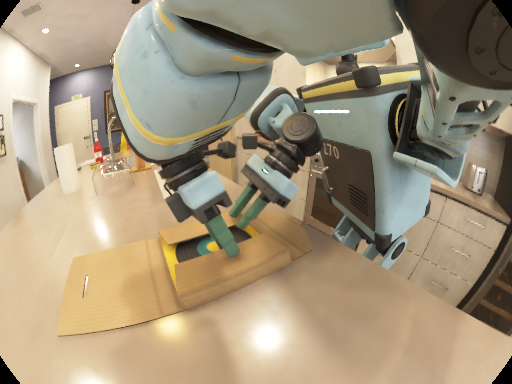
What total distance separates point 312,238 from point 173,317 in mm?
294

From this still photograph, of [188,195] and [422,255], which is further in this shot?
[422,255]

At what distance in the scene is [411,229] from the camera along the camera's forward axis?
2.958 ft

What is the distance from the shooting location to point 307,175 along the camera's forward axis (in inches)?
63.94

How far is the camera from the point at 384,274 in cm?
24.4

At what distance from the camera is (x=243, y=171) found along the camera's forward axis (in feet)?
1.211

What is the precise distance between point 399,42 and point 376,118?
4.621ft

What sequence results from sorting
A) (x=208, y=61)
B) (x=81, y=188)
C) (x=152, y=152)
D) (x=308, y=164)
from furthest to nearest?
(x=308, y=164)
(x=81, y=188)
(x=152, y=152)
(x=208, y=61)

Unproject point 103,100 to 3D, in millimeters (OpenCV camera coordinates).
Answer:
(-3582, -2149, 2856)

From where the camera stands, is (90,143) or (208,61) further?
(90,143)

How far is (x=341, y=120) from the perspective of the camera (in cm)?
38.2

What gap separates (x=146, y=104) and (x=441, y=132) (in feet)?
0.848

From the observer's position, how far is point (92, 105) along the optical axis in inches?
107.35

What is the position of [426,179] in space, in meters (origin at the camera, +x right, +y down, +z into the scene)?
(0.468, -0.034, 0.347)

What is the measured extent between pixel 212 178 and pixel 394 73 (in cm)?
38.6

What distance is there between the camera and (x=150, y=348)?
0.135 meters

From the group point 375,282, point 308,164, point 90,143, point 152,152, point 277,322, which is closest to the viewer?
point 152,152

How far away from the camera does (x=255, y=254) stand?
28.2 centimetres

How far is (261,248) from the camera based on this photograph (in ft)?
0.970

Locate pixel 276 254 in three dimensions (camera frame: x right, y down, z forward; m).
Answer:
(0.033, 0.101, 0.283)

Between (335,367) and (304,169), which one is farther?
(304,169)

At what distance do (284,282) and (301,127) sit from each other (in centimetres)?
25.9

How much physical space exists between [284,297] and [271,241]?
10.6cm
